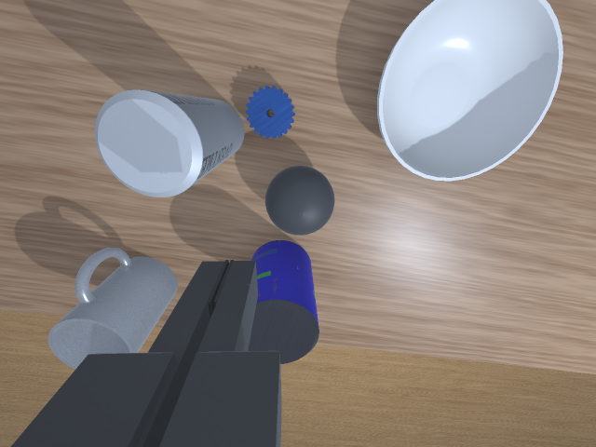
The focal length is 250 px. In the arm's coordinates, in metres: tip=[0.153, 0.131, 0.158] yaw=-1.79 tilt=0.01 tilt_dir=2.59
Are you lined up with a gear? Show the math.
Gear: pixel (261, 110)
Spot straight below the gripper: (269, 172)
Gap right in the image ≈ -0.003 m
Gap up in the image ≈ 0.059 m
Image right, in the arm's axes = (cos(yaw), sin(yaw)) = (cos(-1.79), sin(-1.79)) = (-0.217, -0.976)
Image up, in the arm's axes = (-sin(yaw), cos(yaw)) = (0.976, -0.217)
Move = gap right × image right + gap up × image up = -0.003 × (-0.217, -0.976) + 0.059 × (0.976, -0.217) = (0.058, -0.010) m
Target = tip + move = (0.153, 0.131) + (0.058, -0.010) = (0.211, 0.121) m
Distance to move = √(0.058² + (-0.010)²) = 0.059 m
Lined up (within 0.02 m)? 0.059 ≥ 0.02, so no
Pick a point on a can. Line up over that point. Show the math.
Can: pixel (165, 139)
Spot straight below the gripper: (269, 172)
Gap right in the image ≈ -0.038 m
Gap up in the image ≈ 0.047 m
Image right, in the arm's axes = (cos(yaw), sin(yaw)) = (cos(-1.79), sin(-1.79)) = (-0.217, -0.976)
Image up, in the arm's axes = (-sin(yaw), cos(yaw)) = (0.976, -0.217)
Move = gap right × image right + gap up × image up = -0.038 × (-0.217, -0.976) + 0.047 × (0.976, -0.217) = (0.054, 0.027) m
Target = tip + move = (0.153, 0.131) + (0.054, 0.027) = (0.207, 0.158) m
Distance to move = √(0.054² + 0.027²) = 0.060 m
Lined up to begin with (within 0.02 m)? 0.060 ≥ 0.02, so no
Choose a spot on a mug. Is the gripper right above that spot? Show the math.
Mug: pixel (114, 308)
Spot straight below the gripper: (269, 172)
Gap right in the image ≈ -0.140 m
Gap up in the image ≈ -0.108 m
Image right, in the arm's axes = (cos(yaw), sin(yaw)) = (cos(-1.79), sin(-1.79)) = (-0.217, -0.976)
Image up, in the arm's axes = (-sin(yaw), cos(yaw)) = (0.976, -0.217)
Move = gap right × image right + gap up × image up = -0.140 × (-0.217, -0.976) + (-0.108) × (0.976, -0.217) = (-0.075, 0.160) m
Target = tip + move = (0.153, 0.131) + (-0.075, 0.160) = (0.078, 0.291) m
Distance to move = √((-0.075)² + 0.160²) = 0.177 m
Lined up (within 0.02 m)? 0.177 ≥ 0.02, so no
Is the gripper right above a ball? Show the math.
Ball: pixel (300, 200)
Spot straight below the gripper: (269, 172)
Gap right in the image ≈ 0.031 m
Gap up in the image ≈ -0.010 m
Image right, in the arm's axes = (cos(yaw), sin(yaw)) = (cos(-1.79), sin(-1.79)) = (-0.217, -0.976)
Image up, in the arm's axes = (-sin(yaw), cos(yaw)) = (0.976, -0.217)
Move = gap right × image right + gap up × image up = 0.031 × (-0.217, -0.976) + (-0.010) × (0.976, -0.217) = (-0.016, -0.028) m
Target = tip + move = (0.153, 0.131) + (-0.016, -0.028) = (0.137, 0.103) m
Distance to move = √((-0.016)² + (-0.028)²) = 0.032 m
Lined up (within 0.02 m)? 0.032 ≥ 0.02, so no
